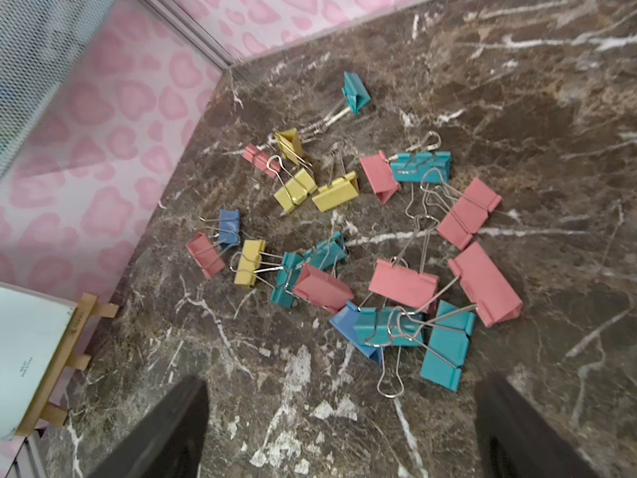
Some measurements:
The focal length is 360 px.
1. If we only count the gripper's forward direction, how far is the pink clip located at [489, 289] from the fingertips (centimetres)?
Approximately 13.1 centimetres
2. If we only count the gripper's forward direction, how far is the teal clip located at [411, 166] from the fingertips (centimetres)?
Approximately 23.1 centimetres
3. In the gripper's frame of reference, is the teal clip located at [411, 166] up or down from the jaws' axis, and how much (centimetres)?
Down by 3.4 centimetres
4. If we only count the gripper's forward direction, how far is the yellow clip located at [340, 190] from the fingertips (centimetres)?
Approximately 27.9 centimetres
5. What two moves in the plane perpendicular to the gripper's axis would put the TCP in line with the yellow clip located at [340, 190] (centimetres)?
Right by 0.3 centimetres; down by 8.0 centimetres
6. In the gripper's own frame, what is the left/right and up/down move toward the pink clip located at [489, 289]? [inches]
Right by 4.1 inches; down by 3.1 inches
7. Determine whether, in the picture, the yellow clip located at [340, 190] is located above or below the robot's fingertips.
Above
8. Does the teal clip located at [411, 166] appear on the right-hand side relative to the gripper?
Yes
